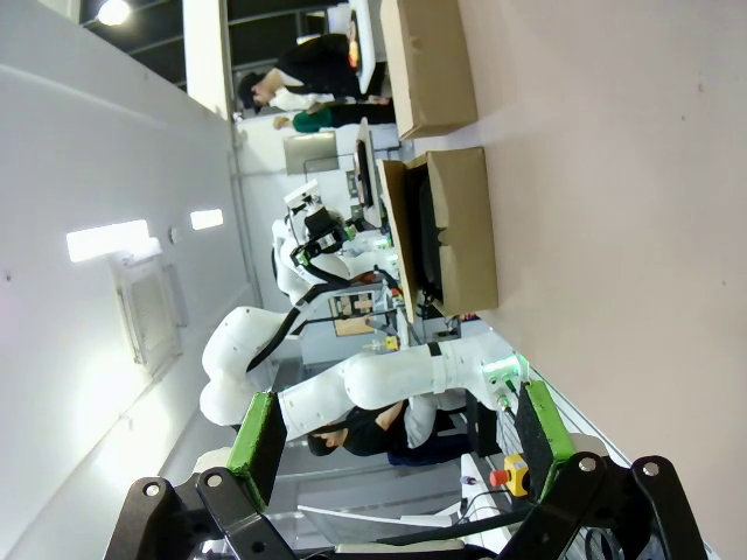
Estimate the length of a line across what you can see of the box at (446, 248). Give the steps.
Real size ≈ 23.6 cm
Edge pixels: (429, 151), (458, 313)
Size in pixels = √((458 − 429)² + (313 − 151)²) = 165 px
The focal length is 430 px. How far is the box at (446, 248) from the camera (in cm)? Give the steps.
Depth = focal length × real size ÷ size in pixels = 430 × 23.6 ÷ 165 = 61.5 cm
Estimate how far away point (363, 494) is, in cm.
366.9
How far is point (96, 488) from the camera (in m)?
1.748
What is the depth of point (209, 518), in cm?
10.3
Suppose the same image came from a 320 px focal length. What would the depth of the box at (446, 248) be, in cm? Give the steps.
Depth = focal length × real size ÷ size in pixels = 320 × 23.6 ÷ 165 = 45.8 cm
